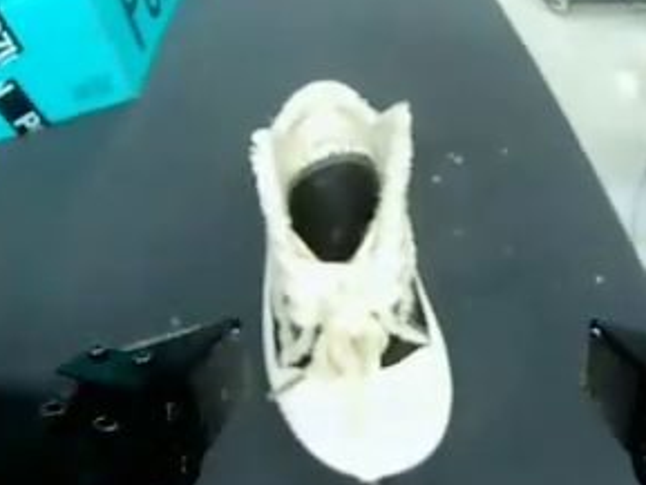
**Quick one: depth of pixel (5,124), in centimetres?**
45.3 centimetres

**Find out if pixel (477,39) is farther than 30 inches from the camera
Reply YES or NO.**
NO

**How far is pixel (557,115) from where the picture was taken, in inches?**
14.2 inches

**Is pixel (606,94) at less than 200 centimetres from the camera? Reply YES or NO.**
YES

